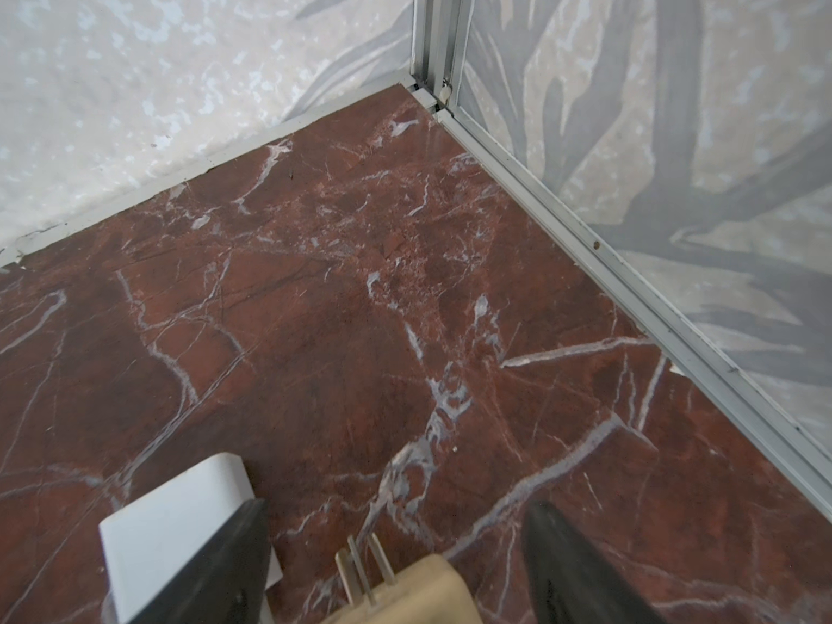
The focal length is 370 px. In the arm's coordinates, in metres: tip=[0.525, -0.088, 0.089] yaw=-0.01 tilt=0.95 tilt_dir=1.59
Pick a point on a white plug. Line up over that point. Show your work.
White plug: at (180, 536)
Spot straight below the gripper: (403, 515)
Error right in the image ~ -0.083 m
Error up in the image ~ -0.007 m
Image right, in the arm's axes = (cos(yaw), sin(yaw)) = (cos(-0.01), sin(-0.01)) = (1.000, -0.010)
Image up, in the arm's axes = (-sin(yaw), cos(yaw)) = (0.010, 1.000)
Move = error right * image right + error up * image up = -0.083 * (1.000, -0.010) + (-0.007) * (0.010, 1.000) = (-0.083, -0.006) m
Goal = tip + move = (0.525, -0.088) + (-0.083, -0.006) = (0.442, -0.094) m
Distance to move = sqrt((-0.083)**2 + (-0.006)**2) = 0.083 m
Lined up before moving (within 0.02 m)? 0.083 >= 0.02, so no
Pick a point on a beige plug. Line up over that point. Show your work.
Beige plug: at (416, 593)
Spot straight below the gripper: (403, 515)
Error right in the image ~ 0.005 m
Error up in the image ~ -0.019 m
Image right, in the arm's axes = (cos(yaw), sin(yaw)) = (cos(-0.01), sin(-0.01)) = (1.000, -0.010)
Image up, in the arm's axes = (-sin(yaw), cos(yaw)) = (0.010, 1.000)
Move = error right * image right + error up * image up = 0.005 * (1.000, -0.010) + (-0.019) * (0.010, 1.000) = (0.005, -0.019) m
Goal = tip + move = (0.525, -0.088) + (0.005, -0.019) = (0.530, -0.107) m
Distance to move = sqrt(0.005**2 + (-0.019)**2) = 0.01965 m
Lined up before moving (within 0.02 m)? 0.01965 < 0.02, so yes
